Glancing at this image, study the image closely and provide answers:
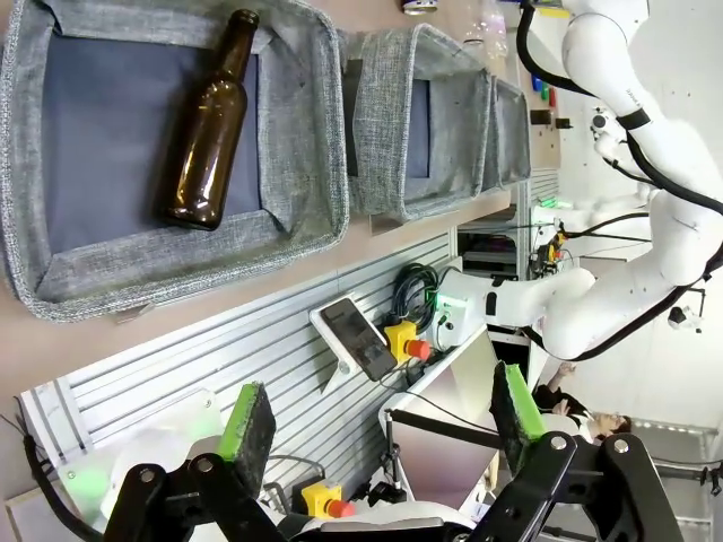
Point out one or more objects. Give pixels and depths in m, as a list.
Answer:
- binned brown bottle (209, 119): 0.278 m

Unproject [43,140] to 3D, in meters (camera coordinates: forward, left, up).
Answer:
(0.207, 0.216, 0.093)

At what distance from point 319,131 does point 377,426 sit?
27.02 inches

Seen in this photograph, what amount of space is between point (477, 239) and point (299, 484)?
1.959 m

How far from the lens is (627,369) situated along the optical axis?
291.7 cm

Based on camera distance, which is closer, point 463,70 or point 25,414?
point 25,414

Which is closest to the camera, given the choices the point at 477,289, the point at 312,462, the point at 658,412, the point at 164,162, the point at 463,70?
the point at 164,162

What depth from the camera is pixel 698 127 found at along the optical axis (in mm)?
2044

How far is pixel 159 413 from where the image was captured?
0.448 meters

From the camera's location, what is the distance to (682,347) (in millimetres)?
2547

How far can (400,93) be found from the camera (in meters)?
0.384

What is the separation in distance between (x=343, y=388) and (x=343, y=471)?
188mm

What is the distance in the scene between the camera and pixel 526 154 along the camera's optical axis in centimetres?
90.9

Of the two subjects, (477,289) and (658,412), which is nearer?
(477,289)

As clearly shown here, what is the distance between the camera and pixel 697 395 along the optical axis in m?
2.514

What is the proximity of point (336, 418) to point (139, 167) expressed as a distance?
59.7 cm

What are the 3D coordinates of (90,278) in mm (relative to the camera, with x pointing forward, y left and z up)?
(249, 193, -1)

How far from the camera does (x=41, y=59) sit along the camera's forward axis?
0.185 meters
